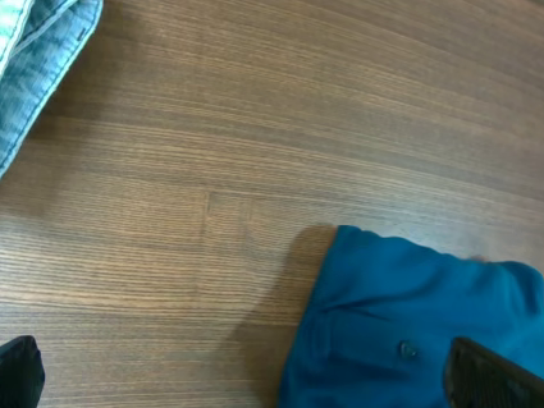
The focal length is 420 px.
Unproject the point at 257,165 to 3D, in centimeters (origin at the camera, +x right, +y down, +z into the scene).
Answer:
(-1.3, -3.2, 35.1)

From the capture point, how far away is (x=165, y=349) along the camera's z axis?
30.8 centimetres

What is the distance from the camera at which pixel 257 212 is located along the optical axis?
0.347m

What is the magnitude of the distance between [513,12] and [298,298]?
1.347 ft

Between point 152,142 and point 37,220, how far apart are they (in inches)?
3.97

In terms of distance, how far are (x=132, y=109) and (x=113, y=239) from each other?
0.332ft

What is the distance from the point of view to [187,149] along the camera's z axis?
0.329 metres

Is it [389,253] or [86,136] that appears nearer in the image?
[86,136]

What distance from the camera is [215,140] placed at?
0.339m

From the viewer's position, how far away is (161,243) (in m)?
0.315

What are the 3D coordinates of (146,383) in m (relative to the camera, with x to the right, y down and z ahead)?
(-0.094, 0.133, 0.301)

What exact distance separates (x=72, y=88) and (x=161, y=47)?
77mm

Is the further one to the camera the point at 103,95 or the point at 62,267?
the point at 103,95

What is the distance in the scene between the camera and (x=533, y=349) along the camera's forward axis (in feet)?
1.282

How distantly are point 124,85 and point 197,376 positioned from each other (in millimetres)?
232

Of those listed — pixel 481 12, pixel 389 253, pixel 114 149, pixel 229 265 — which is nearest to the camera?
pixel 114 149

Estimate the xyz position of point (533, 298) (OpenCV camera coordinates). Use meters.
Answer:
(0.238, 0.087, 0.391)

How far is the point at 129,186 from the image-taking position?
1.014ft

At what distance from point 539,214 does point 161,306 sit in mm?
419

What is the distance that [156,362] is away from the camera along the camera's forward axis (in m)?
0.305

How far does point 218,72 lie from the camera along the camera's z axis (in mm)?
345

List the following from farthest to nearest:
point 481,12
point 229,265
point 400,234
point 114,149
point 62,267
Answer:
point 481,12, point 400,234, point 229,265, point 114,149, point 62,267

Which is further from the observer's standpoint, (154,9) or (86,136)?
(154,9)
